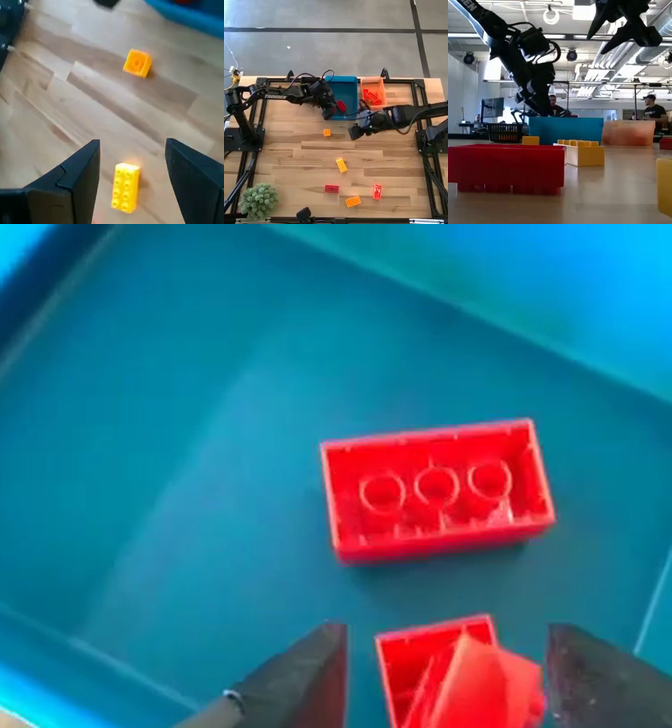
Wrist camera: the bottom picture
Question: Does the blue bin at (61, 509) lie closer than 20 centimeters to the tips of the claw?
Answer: yes

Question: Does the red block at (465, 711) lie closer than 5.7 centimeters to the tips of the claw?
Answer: yes

